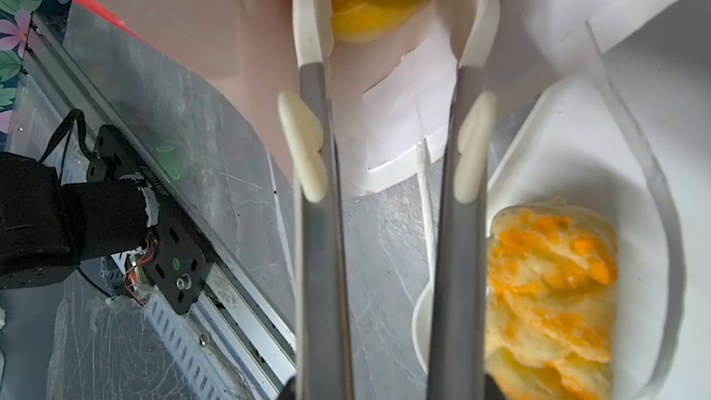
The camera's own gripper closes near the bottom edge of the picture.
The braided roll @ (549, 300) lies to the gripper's right.
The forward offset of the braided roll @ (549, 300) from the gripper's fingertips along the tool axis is 2.9 inches.
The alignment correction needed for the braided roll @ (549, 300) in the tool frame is 2.8 inches to the right and 1.8 inches down.
